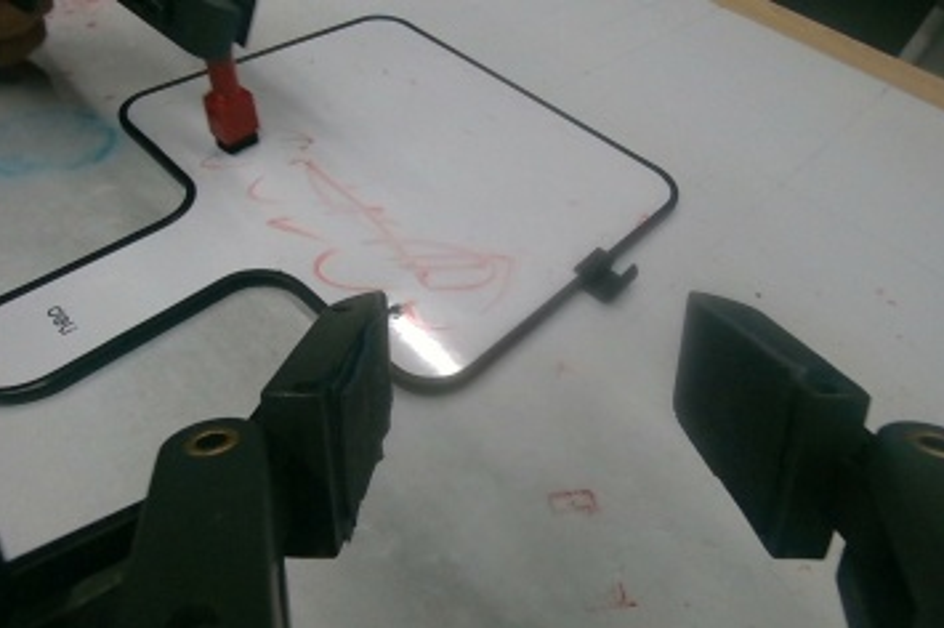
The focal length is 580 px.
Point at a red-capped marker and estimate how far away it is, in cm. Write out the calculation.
Location: (230, 99)
Edges: (219, 58), (239, 149)
Size in the image = √((239 − 219)² + (149 − 58)²) = 93 px
Real size ≈ 3.7 cm
Distance from the camera = focal length × real size / size in the image = 580 × 3.7 / 93 = 23.1 cm
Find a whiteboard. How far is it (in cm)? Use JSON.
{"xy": [421, 187], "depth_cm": 23.6}
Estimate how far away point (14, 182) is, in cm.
21.7
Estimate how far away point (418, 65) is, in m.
0.29
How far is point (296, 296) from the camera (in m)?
0.20
